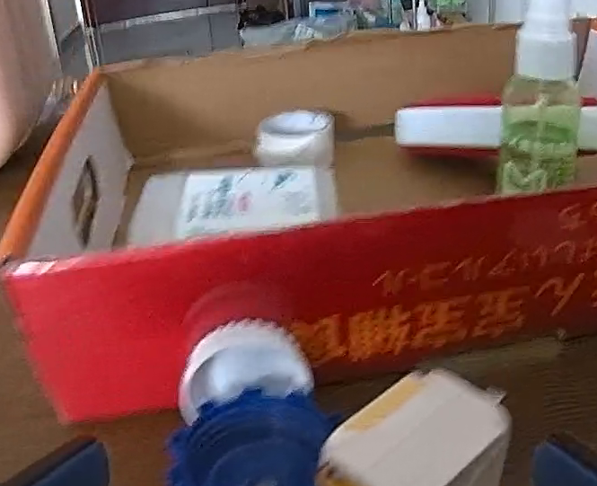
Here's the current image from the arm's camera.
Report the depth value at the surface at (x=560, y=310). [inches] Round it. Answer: 9 inches
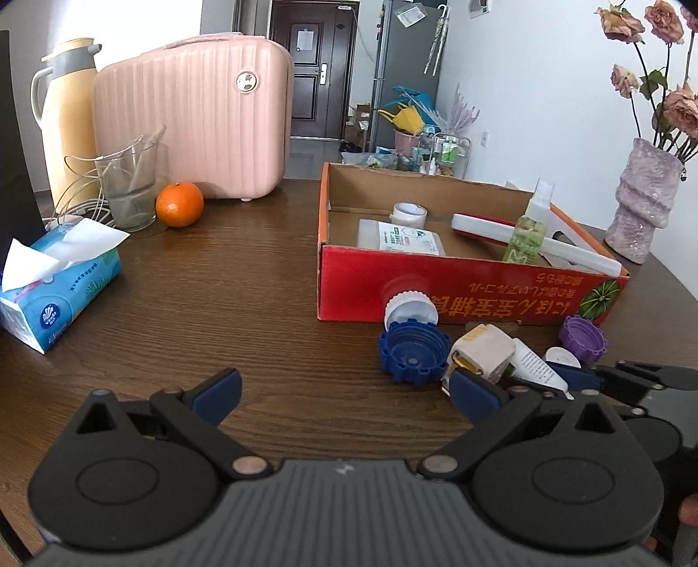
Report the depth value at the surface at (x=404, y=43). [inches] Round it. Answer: 89 inches
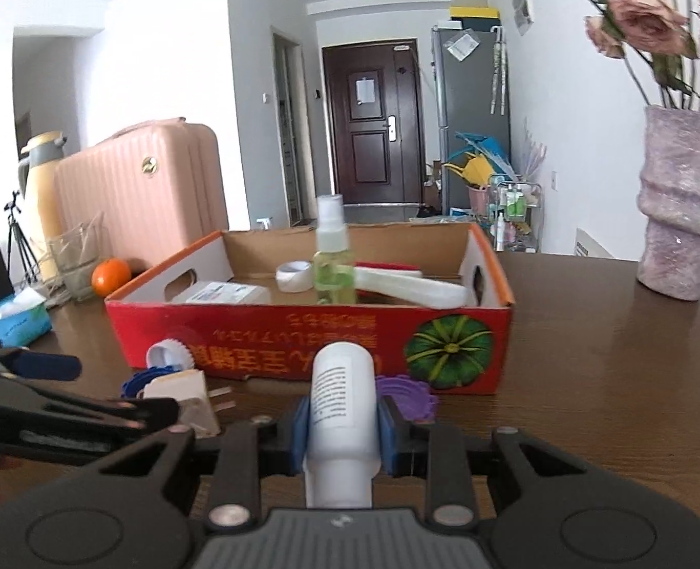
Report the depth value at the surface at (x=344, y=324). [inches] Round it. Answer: 10 inches
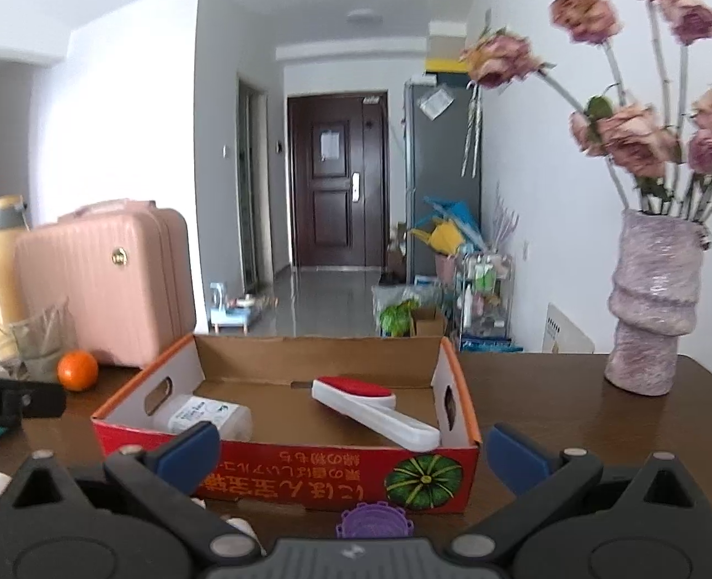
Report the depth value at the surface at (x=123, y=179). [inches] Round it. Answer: 107 inches
